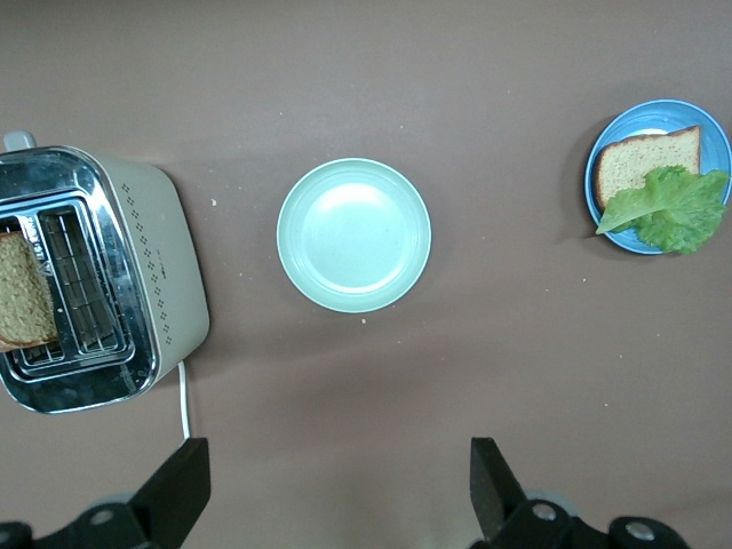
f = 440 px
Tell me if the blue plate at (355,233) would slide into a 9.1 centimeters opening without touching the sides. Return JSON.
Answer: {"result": false}
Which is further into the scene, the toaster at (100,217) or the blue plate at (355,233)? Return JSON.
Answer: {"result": "blue plate"}
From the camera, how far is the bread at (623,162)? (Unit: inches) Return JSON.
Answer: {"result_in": 22.7}
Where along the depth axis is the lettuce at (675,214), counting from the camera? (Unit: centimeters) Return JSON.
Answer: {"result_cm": 56.9}
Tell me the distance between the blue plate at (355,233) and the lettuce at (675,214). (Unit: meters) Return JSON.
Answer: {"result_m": 0.416}
